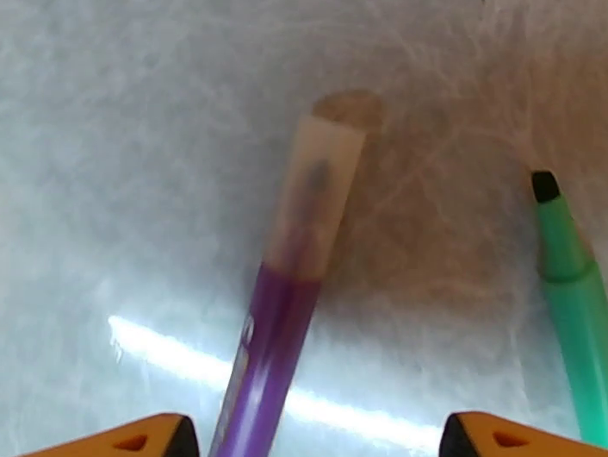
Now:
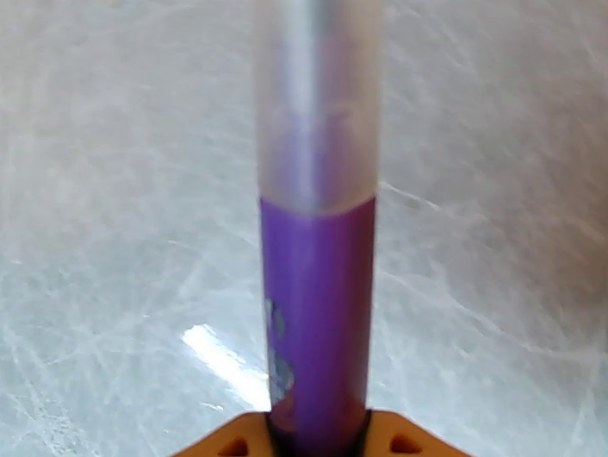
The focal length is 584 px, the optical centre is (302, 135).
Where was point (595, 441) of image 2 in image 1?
out of view
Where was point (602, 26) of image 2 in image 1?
[413, 2]
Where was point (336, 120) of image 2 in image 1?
moved
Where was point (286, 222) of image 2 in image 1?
moved
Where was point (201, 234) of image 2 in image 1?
[25, 403]
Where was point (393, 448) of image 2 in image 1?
on the gripper
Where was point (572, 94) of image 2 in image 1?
[393, 117]
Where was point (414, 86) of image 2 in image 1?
[177, 174]
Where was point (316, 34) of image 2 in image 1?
moved
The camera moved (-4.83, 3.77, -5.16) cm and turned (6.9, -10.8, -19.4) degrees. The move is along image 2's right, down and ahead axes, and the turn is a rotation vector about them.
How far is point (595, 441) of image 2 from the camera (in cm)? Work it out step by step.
Same point in image 1: out of view, so can't triangulate
Depth by eye ≈ 16.0 cm
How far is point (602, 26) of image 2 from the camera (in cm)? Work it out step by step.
Same point in image 1: (413, 2)
Lens distortion: too large to triangulate
Depth by eye ≈ 18.5 cm
